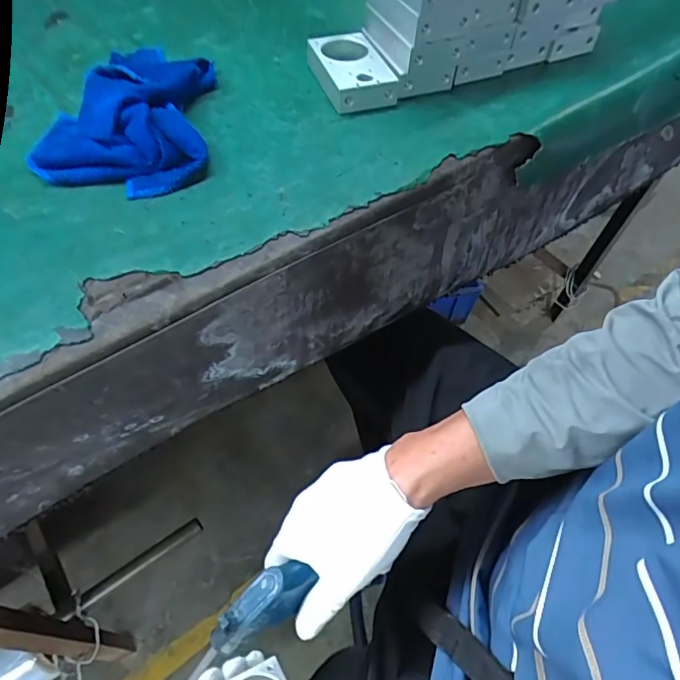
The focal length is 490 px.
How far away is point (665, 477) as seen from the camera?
0.860ft

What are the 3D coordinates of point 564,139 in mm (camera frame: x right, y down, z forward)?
(228, -204, 496)

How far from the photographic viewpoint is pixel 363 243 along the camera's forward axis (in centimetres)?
40.8

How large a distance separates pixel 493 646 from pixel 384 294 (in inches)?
11.68

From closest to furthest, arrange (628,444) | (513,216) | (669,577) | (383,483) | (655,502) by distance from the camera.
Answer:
(669,577)
(655,502)
(628,444)
(383,483)
(513,216)

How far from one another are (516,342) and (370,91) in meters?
0.906

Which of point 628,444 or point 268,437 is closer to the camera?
point 628,444

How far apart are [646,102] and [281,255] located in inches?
17.16

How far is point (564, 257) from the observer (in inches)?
52.23

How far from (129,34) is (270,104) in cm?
18.0

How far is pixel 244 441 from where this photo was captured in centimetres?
98.7

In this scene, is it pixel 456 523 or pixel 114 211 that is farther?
pixel 456 523

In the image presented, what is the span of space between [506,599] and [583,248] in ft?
3.854

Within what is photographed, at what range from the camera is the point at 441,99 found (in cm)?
47.2

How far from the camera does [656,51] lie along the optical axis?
52.5cm

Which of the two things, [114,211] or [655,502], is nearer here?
[655,502]

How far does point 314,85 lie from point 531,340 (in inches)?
36.71

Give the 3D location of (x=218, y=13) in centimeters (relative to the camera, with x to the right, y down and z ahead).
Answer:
(-13.3, -35.8, 53.6)

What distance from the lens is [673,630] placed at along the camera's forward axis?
23.0 cm

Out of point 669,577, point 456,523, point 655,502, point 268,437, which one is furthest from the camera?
point 268,437

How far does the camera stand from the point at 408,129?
0.436 metres

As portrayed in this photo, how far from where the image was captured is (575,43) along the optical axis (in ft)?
1.686

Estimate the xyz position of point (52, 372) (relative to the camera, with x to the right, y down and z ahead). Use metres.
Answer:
(-0.178, 0.020, 0.303)
